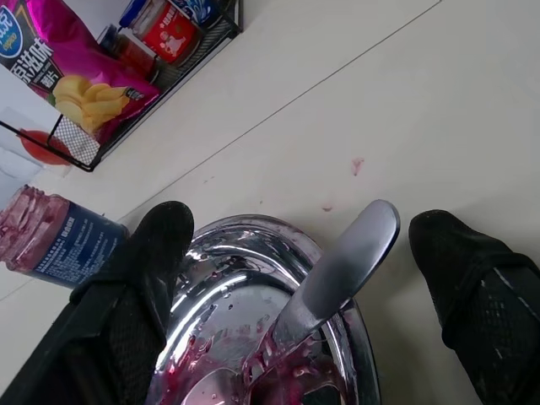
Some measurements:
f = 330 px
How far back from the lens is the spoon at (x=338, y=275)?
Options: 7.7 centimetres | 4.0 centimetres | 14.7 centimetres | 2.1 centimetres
7.7 centimetres
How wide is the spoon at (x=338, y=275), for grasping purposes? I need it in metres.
0.012 metres.
